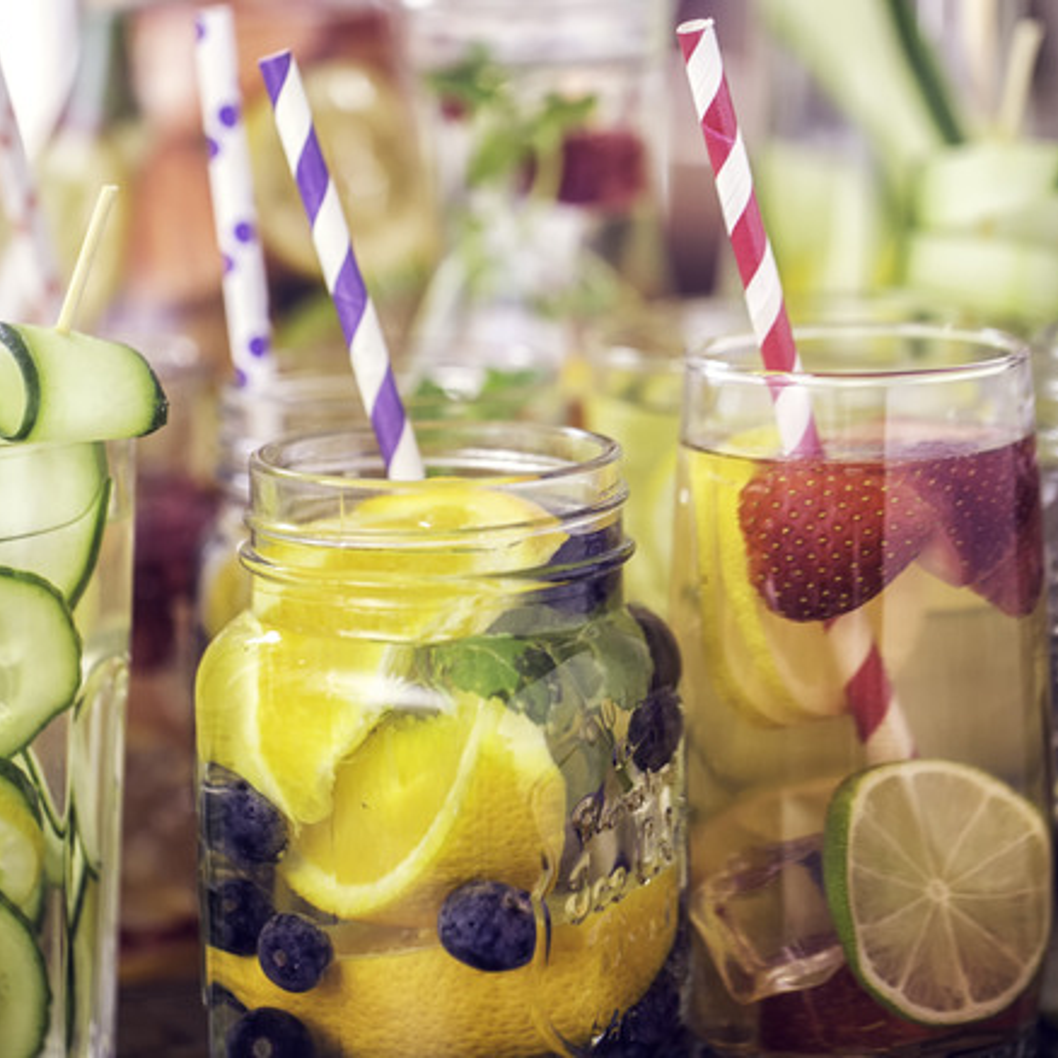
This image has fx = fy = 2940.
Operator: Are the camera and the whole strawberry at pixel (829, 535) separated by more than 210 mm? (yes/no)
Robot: yes
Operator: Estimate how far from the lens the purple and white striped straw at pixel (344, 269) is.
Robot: 528 mm
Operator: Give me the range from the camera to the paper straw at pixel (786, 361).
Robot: 516 mm
